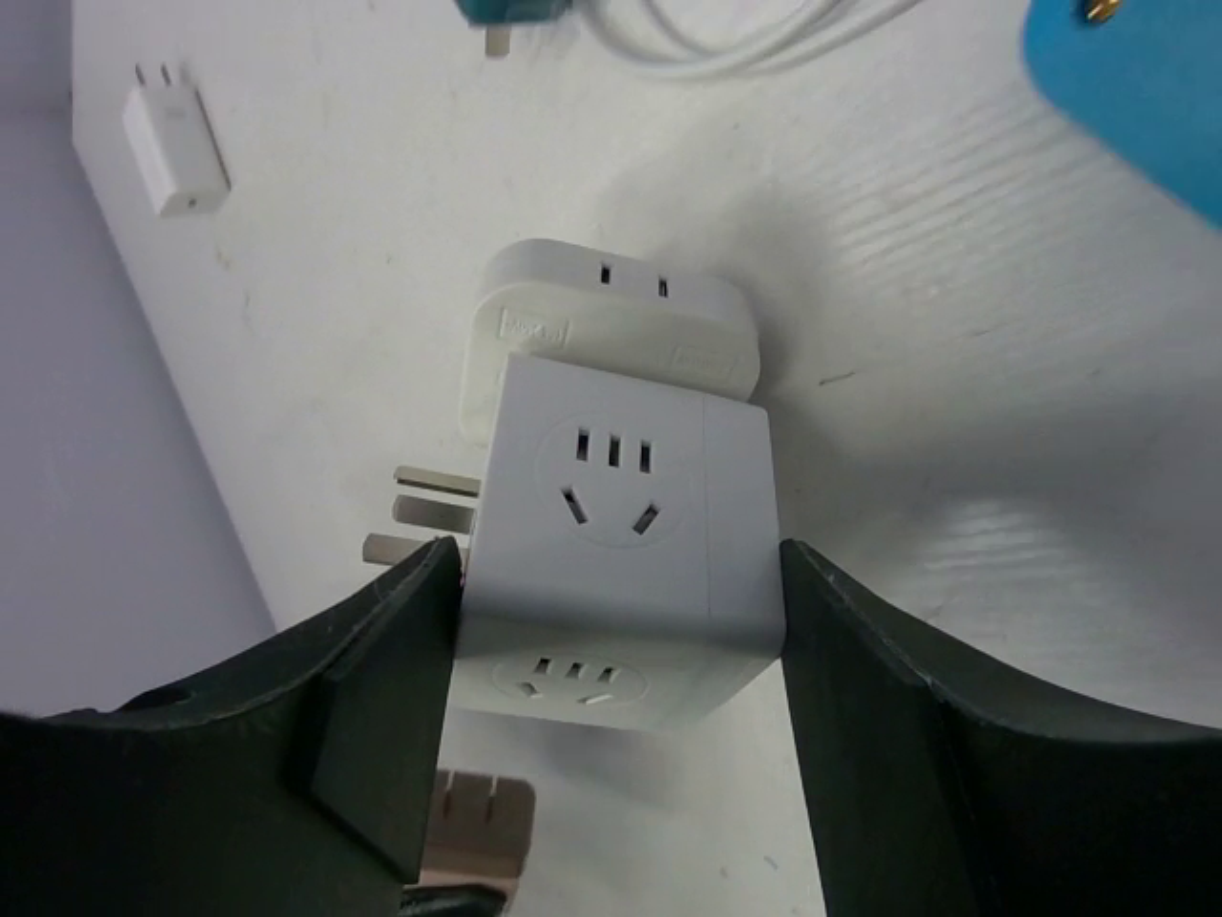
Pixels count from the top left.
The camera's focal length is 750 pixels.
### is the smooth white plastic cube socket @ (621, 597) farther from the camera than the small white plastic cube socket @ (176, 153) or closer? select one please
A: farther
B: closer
B

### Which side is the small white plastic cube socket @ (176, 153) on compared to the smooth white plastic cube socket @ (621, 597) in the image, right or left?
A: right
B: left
B

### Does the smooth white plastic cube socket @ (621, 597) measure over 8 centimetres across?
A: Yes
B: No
B

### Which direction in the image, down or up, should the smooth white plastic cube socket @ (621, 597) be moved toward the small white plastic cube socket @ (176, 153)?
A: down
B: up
B

